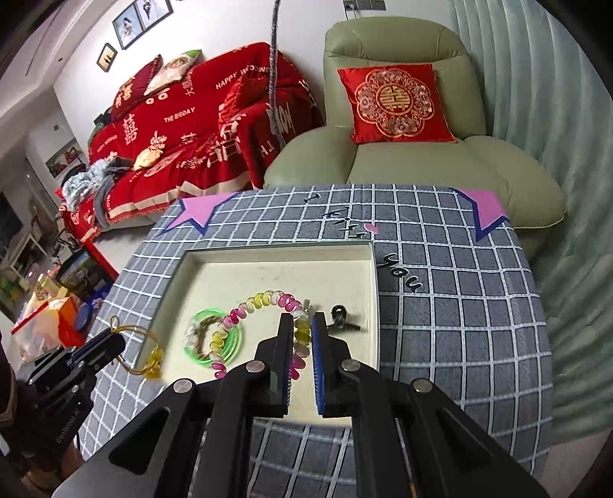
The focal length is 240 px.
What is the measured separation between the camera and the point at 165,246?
1.451 ft

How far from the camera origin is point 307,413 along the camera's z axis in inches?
7.93

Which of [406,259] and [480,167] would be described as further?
[480,167]

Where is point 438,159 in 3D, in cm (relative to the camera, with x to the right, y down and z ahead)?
(44.4, -33.1, 61.2)

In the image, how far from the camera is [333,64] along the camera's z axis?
799 mm

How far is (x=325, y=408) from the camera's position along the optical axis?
63mm

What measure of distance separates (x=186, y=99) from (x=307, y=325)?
176.9 cm

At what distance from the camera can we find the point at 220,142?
78.9 centimetres

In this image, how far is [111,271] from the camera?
64.4 cm

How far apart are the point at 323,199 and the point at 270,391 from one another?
1.257 ft

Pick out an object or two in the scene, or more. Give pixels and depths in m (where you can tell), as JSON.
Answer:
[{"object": "tray", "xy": [374, 276], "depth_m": 0.255}, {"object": "green bangle", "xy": [235, 345]}]

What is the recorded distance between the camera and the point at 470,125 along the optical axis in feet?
2.28

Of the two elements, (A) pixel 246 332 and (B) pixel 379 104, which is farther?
(B) pixel 379 104

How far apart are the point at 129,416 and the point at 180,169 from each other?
3.544 ft

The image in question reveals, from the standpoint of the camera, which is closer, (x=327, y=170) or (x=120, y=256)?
(x=327, y=170)

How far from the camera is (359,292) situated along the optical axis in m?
0.28

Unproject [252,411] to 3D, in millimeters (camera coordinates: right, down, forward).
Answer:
(-15, 47, 62)

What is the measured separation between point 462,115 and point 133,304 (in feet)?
4.16
